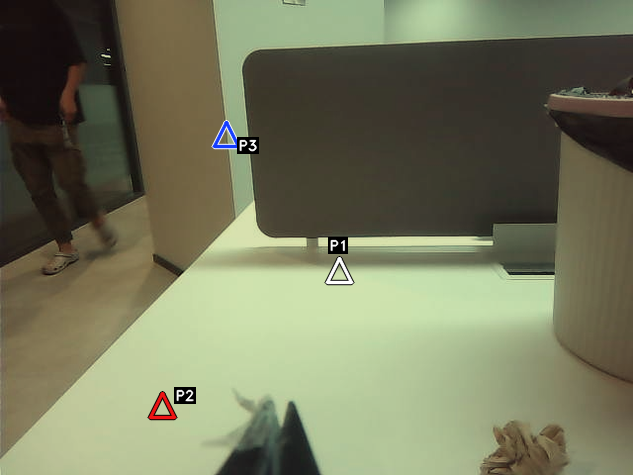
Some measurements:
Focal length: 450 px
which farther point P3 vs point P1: Point P3.
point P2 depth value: 0.43m.
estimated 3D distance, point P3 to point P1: 1.36m.
